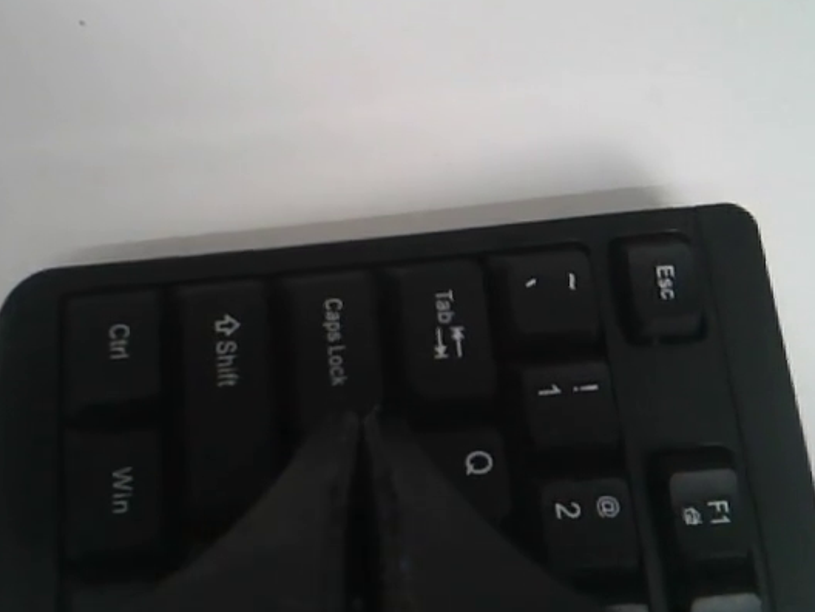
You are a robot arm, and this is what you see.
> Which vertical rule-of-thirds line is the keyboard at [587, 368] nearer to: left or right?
Right.
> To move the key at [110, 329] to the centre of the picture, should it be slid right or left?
Right.
